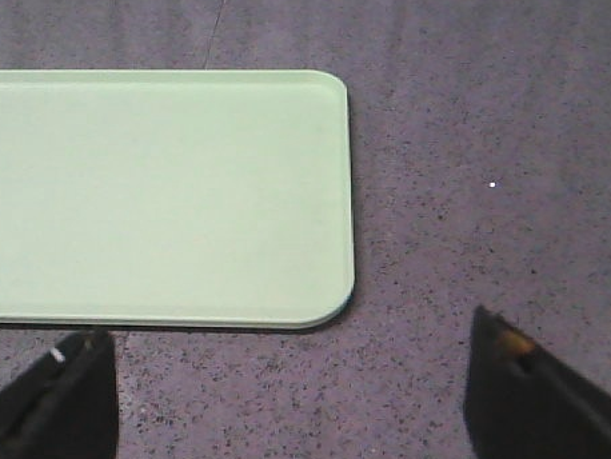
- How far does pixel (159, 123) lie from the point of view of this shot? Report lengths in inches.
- 20.2 in
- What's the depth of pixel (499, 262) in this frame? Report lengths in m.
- 0.411 m
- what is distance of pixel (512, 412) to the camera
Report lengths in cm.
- 9.8 cm
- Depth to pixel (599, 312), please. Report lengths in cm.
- 38.3 cm
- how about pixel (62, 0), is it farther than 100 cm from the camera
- No
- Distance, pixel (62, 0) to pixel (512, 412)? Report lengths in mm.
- 716 mm
